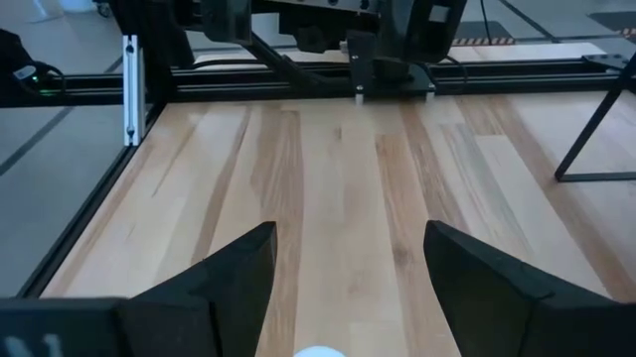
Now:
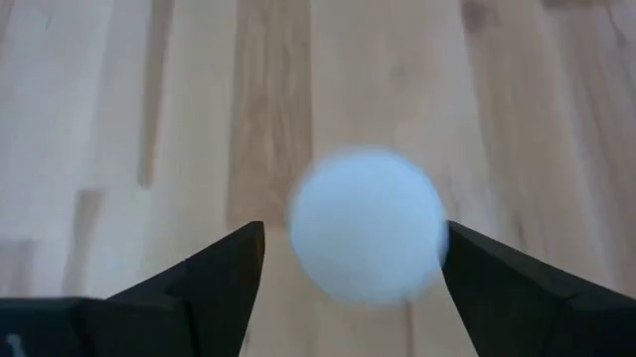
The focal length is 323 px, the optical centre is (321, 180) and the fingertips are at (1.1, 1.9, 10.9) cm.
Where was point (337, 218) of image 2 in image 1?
out of view
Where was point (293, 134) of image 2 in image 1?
[283, 324]
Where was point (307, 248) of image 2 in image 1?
out of view
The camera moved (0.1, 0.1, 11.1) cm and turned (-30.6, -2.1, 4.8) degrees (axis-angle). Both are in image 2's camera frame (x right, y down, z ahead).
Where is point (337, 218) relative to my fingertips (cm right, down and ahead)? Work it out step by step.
Same point in image 1: out of view, so can't triangulate
Depth ≈ 9.4 cm
Right of the camera = (x - centre x) · depth / focal length = (337 - 321) · 9.4 / 323 = 0.5 cm
Down from the camera = (y - centre y) · depth / focal length = (218 - 180) · 9.4 / 323 = 1.1 cm
From the fingertips = (right, down, depth) - fingertips = (0.5, 1.1, 9.4) - (1.1, 1.9, 10.9) = (-0.6, -0.8, -1.5) cm
If I closed now, would that point be between the fingertips? maybe
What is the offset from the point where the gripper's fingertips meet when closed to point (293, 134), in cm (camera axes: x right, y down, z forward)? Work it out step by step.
Same point in image 1: (283, 324)
Lens distortion: small, but the parallax is too slight for a reliable depth
Depth ≈ 17.3 cm
Right of the camera = (x - centre x) · depth / focal length = (293 - 321) · 17.3 / 323 = -1.5 cm
Down from the camera = (y - centre y) · depth / focal length = (134 - 180) · 17.3 / 323 = -2.5 cm
From the fingertips = (right, down, depth) - fingertips = (-1.5, -2.5, 17.3) - (1.1, 1.9, 10.9) = (-2.6, -4.4, 6.4) cm
If I closed now, would that point be between the fingertips? no
